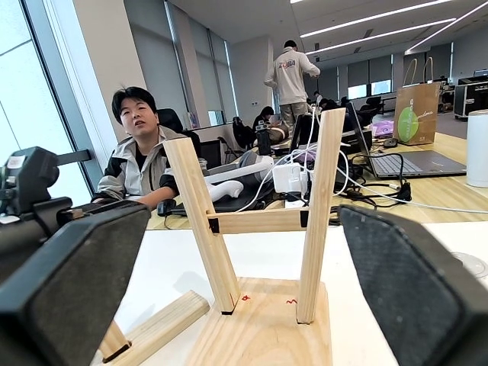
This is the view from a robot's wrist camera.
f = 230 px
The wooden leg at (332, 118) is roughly 0.018 m across.
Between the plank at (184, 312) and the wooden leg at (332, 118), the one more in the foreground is the wooden leg.
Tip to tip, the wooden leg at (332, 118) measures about 0.213 m.
